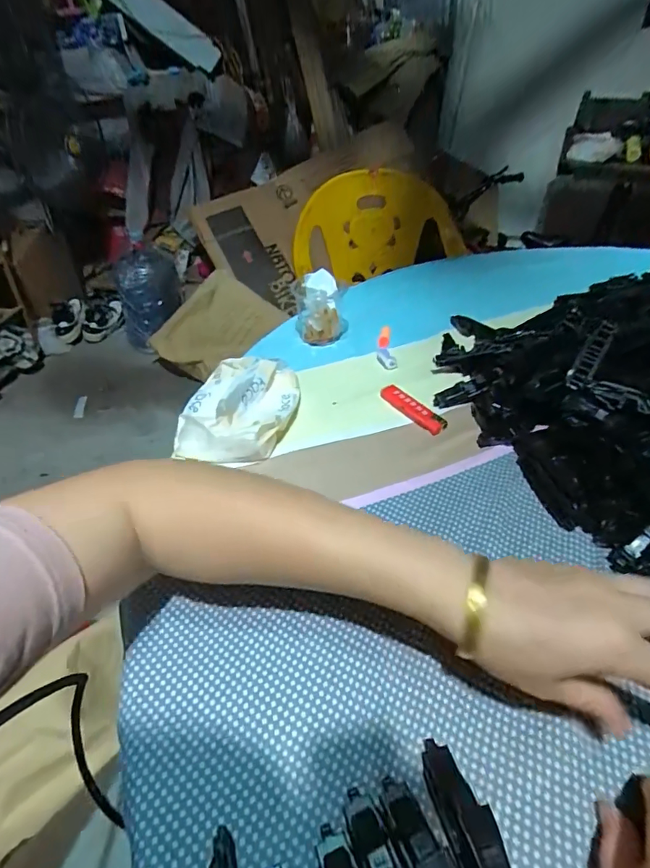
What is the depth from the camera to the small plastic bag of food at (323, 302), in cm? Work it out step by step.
Opposite edges: (312, 271), (323, 346)
Real span across the view ≈ 9.7 cm
Span in the image = √((323 − 312)² + (346 − 271)²) = 76 px
Focal length ≈ 470 px
Depth = focal length × real span / span in the image = 470 × 9.7 / 76 = 60.0 cm
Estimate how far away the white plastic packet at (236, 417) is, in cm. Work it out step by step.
Opposite edges: (179, 415), (296, 414)
Real span across the view ≈ 11.7 cm
Span in the image = √((296 − 179)² + (415 − 414)²) = 117 px
Depth = focal length × real span / span in the image = 470 × 11.7 / 117 = 47.0 cm
